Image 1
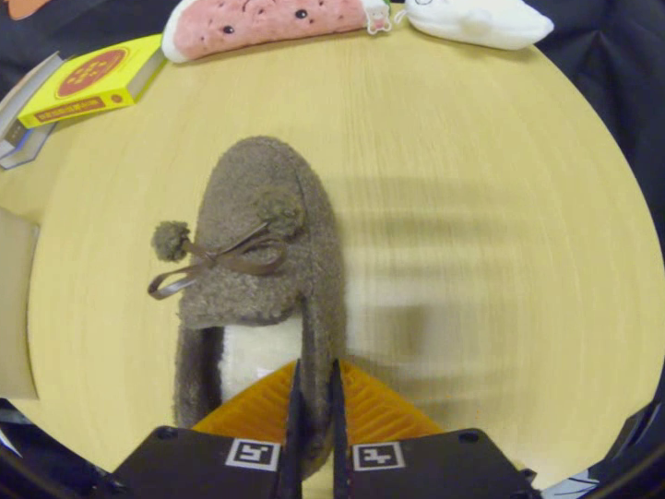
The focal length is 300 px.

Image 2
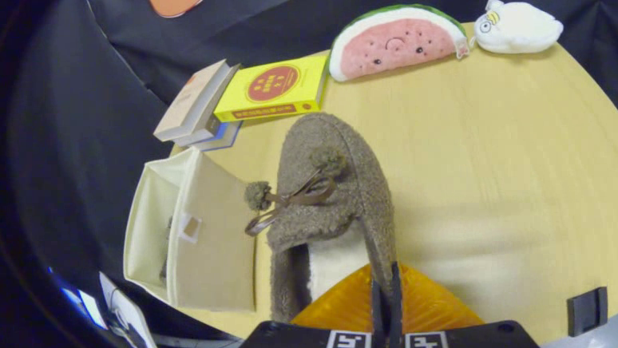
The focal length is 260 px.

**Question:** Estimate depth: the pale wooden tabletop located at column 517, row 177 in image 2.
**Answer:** roughly 27cm

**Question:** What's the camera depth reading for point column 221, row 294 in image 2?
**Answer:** roughly 32cm

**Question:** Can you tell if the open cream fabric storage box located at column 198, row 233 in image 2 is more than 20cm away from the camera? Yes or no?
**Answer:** yes

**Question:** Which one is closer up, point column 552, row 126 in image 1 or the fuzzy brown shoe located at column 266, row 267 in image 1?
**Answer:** the fuzzy brown shoe located at column 266, row 267 in image 1

